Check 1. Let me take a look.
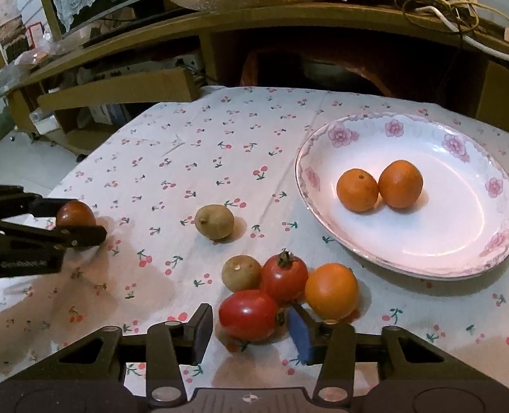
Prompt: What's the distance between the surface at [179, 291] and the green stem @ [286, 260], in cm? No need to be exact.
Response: Around 8 cm.

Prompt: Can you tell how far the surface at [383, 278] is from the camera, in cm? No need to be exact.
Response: Approximately 16 cm.

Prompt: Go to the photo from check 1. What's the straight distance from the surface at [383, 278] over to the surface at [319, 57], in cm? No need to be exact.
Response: I'd say 35 cm.

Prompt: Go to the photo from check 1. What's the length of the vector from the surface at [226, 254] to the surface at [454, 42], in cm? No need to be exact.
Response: The distance is about 35 cm.

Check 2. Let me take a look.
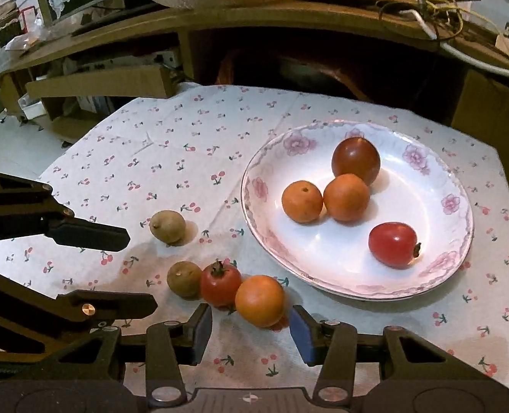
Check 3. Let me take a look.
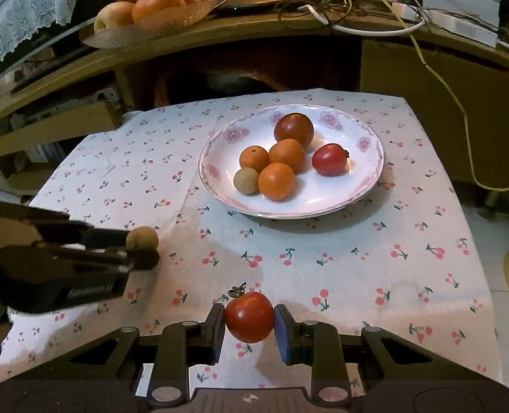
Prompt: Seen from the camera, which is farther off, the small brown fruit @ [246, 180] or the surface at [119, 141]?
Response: The surface at [119, 141] is the more distant one.

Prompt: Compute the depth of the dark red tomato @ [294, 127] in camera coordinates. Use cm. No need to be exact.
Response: Close to 28 cm.

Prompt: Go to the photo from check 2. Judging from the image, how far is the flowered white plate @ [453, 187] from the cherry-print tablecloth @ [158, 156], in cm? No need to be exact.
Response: Approximately 29 cm.

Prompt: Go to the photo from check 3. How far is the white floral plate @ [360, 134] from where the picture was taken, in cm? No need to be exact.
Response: Estimated at 28 cm.

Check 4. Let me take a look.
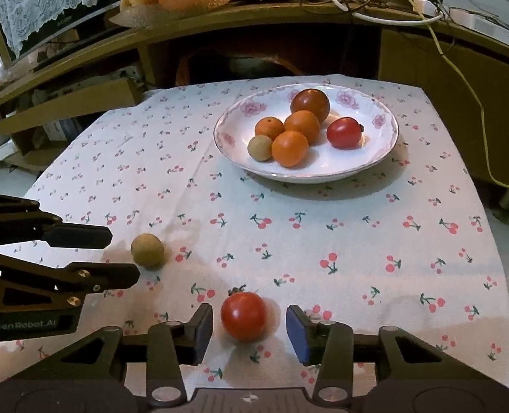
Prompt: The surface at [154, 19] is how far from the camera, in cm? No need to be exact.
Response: The surface at [154, 19] sits about 37 cm away.

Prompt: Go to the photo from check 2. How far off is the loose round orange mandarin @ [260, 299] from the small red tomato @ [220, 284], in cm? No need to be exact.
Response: It's about 3 cm.

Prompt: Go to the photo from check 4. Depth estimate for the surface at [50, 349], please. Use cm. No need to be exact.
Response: Close to 17 cm.

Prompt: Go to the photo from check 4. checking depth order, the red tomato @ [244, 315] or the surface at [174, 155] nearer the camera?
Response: The red tomato @ [244, 315] sits closer.

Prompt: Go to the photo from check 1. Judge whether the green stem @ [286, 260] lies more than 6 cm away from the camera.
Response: yes

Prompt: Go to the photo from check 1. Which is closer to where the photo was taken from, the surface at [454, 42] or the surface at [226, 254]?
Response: It's the surface at [226, 254].

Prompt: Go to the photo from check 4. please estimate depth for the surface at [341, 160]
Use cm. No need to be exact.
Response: The depth is 26 cm.

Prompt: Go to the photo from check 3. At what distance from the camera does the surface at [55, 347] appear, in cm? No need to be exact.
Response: Approximately 19 cm.

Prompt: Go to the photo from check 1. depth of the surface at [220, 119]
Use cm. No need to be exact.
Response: It's about 35 cm away.

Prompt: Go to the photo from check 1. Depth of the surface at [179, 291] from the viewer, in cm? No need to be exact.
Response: About 18 cm from the camera.

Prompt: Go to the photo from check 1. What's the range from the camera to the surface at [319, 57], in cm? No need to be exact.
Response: Roughly 39 cm from the viewpoint.

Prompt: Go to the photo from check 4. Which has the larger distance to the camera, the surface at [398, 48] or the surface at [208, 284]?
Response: The surface at [398, 48] is farther.

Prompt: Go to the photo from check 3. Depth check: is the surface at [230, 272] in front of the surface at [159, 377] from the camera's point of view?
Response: no

